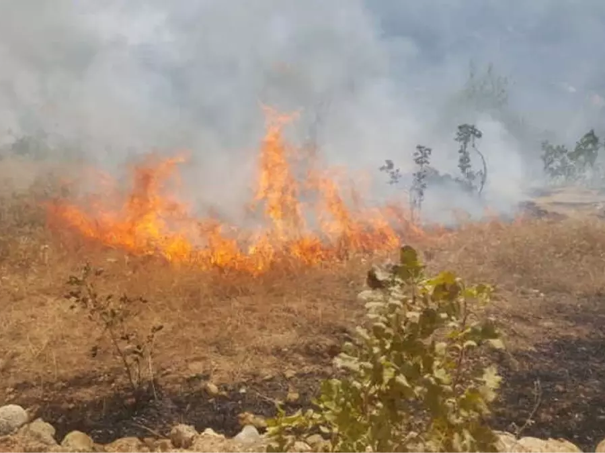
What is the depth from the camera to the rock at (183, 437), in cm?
400.8
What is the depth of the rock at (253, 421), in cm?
441.8
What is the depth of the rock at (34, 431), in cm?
401.2
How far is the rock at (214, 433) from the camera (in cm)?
413.1
